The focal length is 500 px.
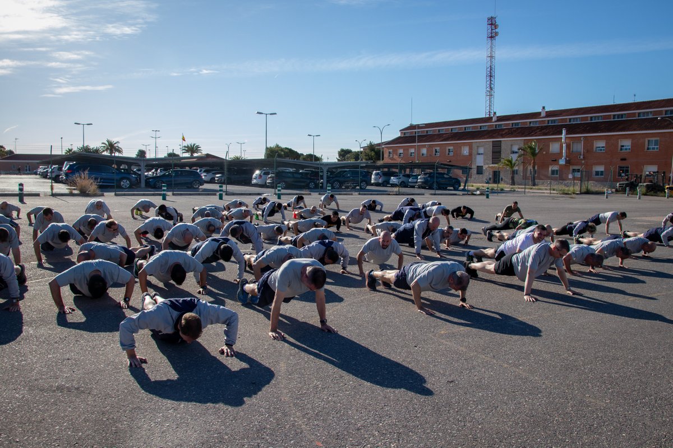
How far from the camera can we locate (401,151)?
7525cm

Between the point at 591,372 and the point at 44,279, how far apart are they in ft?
26.9

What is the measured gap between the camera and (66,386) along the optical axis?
458 cm

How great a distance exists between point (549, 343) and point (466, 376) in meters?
1.58

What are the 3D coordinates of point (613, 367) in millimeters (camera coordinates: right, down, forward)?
(2875, 1491, 5230)

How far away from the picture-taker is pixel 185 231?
9.51m

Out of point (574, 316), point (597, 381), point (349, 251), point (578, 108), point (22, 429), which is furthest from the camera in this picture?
point (578, 108)

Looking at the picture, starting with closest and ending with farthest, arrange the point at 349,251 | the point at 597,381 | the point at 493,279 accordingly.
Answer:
the point at 597,381, the point at 493,279, the point at 349,251

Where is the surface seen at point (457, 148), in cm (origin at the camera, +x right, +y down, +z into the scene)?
(1630, -1013, 6775)

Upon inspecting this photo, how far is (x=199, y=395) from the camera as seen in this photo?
14.6ft

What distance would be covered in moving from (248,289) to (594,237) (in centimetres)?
1156

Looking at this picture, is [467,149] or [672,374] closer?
[672,374]

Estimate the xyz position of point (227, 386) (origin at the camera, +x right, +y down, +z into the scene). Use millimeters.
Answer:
(-1005, 1501, 4648)

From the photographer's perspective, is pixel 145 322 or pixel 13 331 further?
pixel 13 331

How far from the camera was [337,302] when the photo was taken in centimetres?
751

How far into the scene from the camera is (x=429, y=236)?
11297mm

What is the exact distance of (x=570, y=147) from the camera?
5822 cm

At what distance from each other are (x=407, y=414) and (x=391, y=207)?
20321 mm

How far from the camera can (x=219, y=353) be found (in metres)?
5.41

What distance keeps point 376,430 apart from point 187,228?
660 centimetres

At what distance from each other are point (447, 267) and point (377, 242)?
1.90m

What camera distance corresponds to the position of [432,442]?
379 centimetres

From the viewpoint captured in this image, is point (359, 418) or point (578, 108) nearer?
point (359, 418)
